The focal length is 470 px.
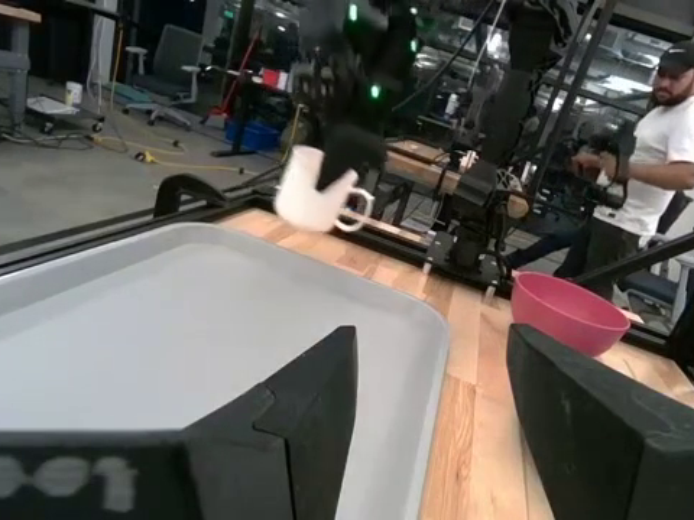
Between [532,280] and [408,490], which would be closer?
[408,490]

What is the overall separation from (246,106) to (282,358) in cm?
387.1

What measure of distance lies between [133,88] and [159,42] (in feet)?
1.61

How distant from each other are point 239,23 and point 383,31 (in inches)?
156.17

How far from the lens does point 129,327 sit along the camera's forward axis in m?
0.41

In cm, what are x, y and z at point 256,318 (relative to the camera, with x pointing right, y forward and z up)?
(-8.9, 48.2, -5.9)

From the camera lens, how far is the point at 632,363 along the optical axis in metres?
0.63

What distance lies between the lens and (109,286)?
46.3cm

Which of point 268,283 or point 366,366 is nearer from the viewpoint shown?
point 366,366

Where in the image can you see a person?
(652, 145)

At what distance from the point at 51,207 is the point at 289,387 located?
2865 mm

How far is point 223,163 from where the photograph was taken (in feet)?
12.58

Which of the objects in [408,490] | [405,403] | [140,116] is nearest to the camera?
[408,490]

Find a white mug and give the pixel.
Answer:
[314,191]

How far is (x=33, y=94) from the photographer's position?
12.598 feet

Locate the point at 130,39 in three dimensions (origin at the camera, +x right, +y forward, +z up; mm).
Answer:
(-1903, 4368, 1959)

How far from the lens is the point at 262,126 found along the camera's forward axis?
4.04 meters

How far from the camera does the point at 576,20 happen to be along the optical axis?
1.915ft

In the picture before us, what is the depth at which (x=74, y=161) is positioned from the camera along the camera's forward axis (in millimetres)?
3271
